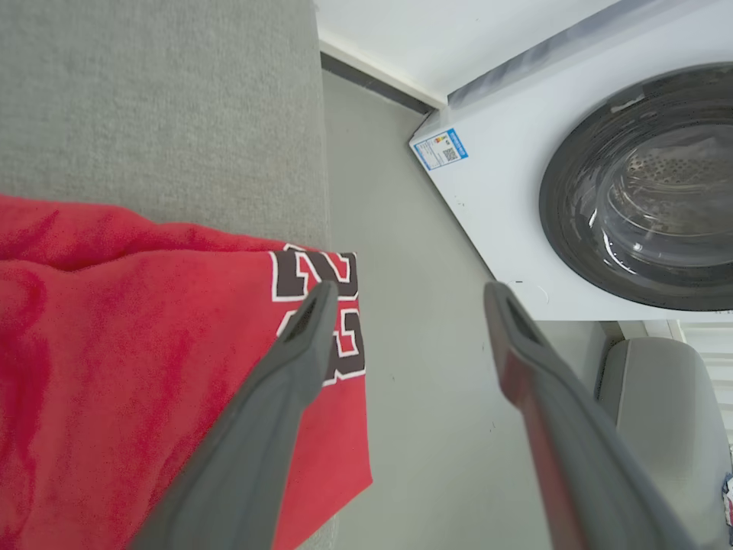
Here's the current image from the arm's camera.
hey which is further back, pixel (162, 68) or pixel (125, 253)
pixel (162, 68)
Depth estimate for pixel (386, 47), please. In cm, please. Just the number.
63.5
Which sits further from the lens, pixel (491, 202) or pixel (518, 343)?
pixel (491, 202)
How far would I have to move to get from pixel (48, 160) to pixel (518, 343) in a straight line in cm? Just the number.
17.5
